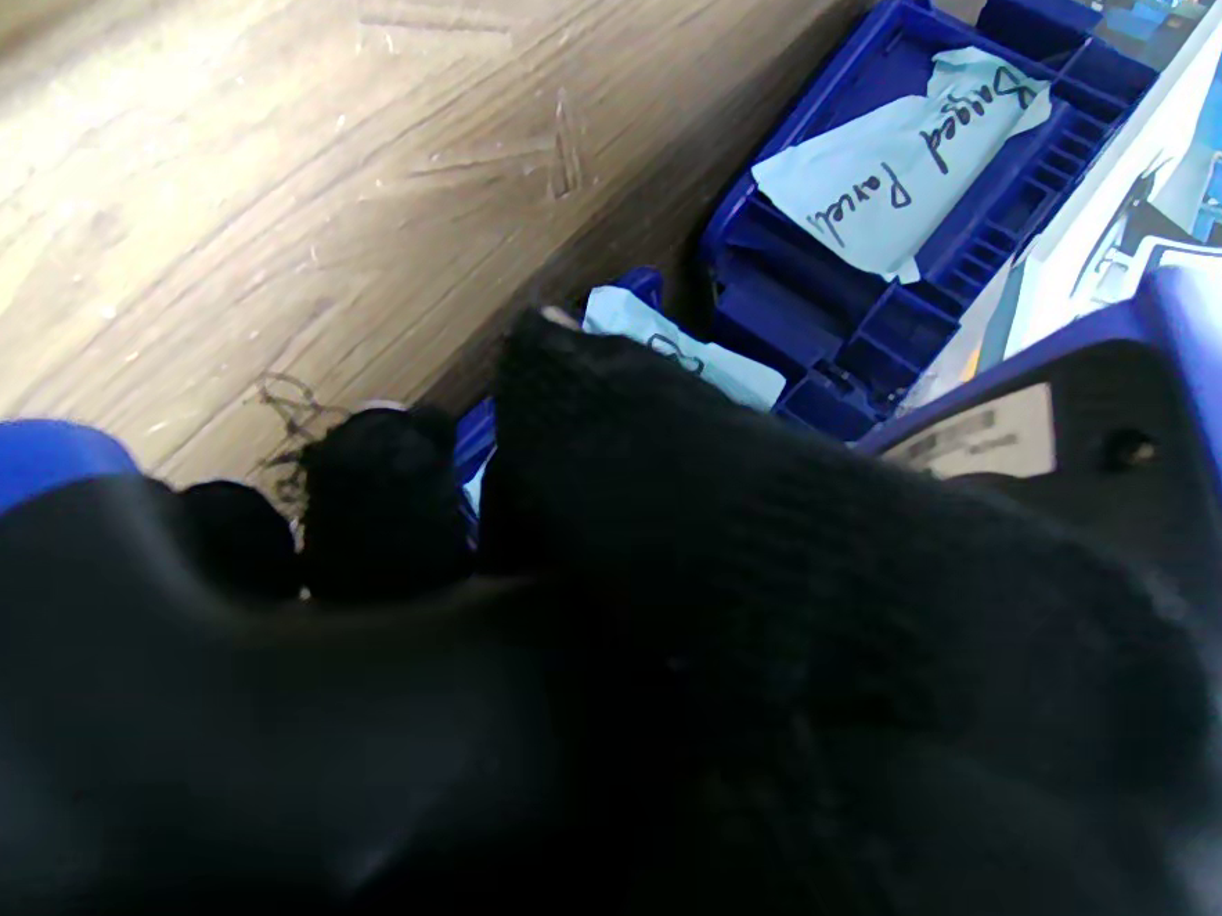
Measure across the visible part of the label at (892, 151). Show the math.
True size ≈ 13.0 cm
Opposite edges: (820, 242), (976, 48)
Size in pixels = √((976 − 820)² + (242 − 48)²) = 249 px
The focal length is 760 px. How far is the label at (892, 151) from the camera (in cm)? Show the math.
Depth = focal length × true size / size in pixels = 760 × 13.0 / 249 = 39.7 cm
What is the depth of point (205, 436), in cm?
22.9
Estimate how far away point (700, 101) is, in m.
0.327
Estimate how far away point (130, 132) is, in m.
0.154
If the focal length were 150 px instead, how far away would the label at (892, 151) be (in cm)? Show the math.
Depth = focal length × true size / size in pixels = 150 × 13.0 / 249 = 7.8 cm
